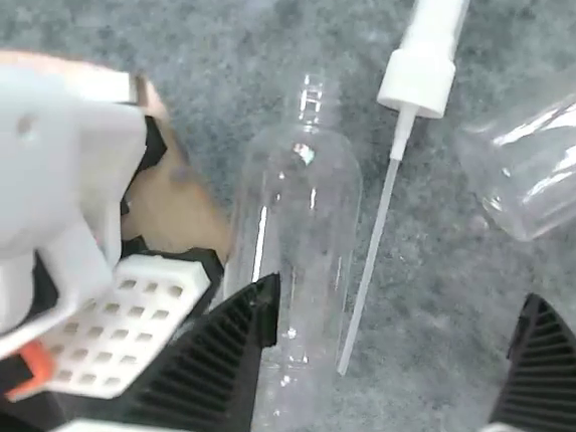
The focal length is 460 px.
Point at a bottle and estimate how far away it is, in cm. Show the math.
Location: (298, 197)
Edge pixels: (266, 425), (315, 73)
Size in the image = sqrt((315 - 266)**2 + (425 - 73)**2) = 355 px
Actual size ~ 14.6 cm
Depth = focal length * actual size / size in the image = 460 * 14.6 / 355 = 18.9 cm
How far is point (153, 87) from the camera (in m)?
0.173
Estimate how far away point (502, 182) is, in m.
0.177
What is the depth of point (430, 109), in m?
0.149
